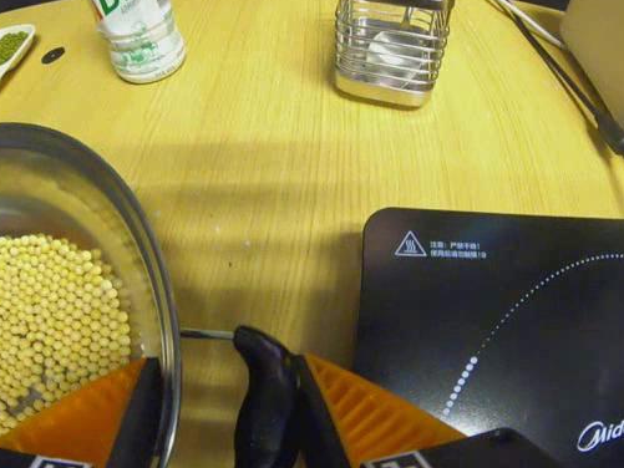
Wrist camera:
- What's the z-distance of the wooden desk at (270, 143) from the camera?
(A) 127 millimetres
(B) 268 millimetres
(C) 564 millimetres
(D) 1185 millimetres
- (B)
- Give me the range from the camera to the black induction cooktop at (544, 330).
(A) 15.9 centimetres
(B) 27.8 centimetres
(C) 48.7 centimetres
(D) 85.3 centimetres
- (A)
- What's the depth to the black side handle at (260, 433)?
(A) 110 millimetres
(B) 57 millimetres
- (A)
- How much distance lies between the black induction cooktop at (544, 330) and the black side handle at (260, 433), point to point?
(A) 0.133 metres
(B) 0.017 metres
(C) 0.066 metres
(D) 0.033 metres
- (A)
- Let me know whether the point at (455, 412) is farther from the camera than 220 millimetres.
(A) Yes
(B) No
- (B)
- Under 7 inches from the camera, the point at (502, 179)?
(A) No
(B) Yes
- (A)
